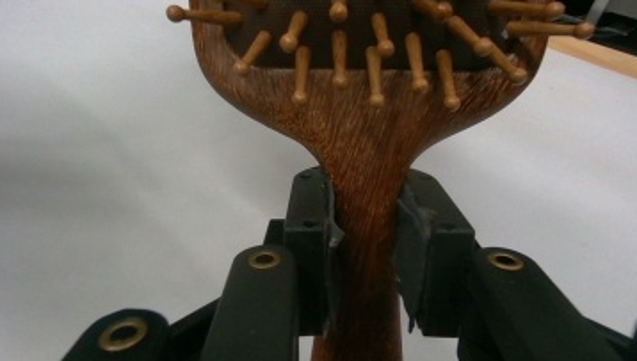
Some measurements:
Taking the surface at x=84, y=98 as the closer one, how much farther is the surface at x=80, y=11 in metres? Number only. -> 0.100
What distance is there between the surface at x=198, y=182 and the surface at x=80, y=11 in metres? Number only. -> 0.290
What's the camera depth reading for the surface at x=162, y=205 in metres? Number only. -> 0.229
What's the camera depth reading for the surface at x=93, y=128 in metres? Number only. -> 0.275
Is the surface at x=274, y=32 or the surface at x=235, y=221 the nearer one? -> surface at x=274, y=32
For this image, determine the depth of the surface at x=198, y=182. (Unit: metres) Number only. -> 0.242
